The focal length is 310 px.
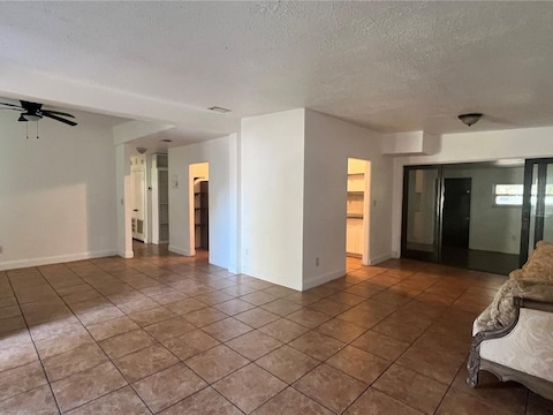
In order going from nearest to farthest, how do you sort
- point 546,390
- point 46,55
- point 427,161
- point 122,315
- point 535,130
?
point 546,390, point 46,55, point 122,315, point 535,130, point 427,161

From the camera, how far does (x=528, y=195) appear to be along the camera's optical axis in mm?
5343

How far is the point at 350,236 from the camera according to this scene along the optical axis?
685 cm

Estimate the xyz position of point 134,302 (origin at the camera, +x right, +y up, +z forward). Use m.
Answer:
(-1.81, -1.21, 3.94)

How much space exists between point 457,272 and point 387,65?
442cm

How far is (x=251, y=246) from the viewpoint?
198 inches

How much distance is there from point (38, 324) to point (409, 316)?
4.08 metres

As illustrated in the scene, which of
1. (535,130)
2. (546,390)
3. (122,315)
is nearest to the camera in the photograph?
(546,390)

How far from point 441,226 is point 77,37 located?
638 centimetres

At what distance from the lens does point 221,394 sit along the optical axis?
2208mm

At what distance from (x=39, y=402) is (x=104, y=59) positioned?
2.63m

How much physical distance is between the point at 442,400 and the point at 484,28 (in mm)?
2516

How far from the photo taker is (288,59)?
101 inches

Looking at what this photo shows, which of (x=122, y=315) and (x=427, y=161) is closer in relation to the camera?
(x=122, y=315)

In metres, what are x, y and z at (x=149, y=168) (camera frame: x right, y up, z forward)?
(-3.26, 0.99, 7.94)

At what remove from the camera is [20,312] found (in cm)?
358

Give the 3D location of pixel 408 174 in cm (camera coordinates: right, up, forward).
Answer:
(276, 69, 661)

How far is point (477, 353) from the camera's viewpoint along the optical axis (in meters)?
2.31

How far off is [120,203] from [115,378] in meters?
4.95

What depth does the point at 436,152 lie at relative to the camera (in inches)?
239

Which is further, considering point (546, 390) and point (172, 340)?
point (172, 340)

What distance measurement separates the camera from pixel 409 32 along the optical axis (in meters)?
2.12

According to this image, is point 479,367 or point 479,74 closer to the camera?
point 479,367
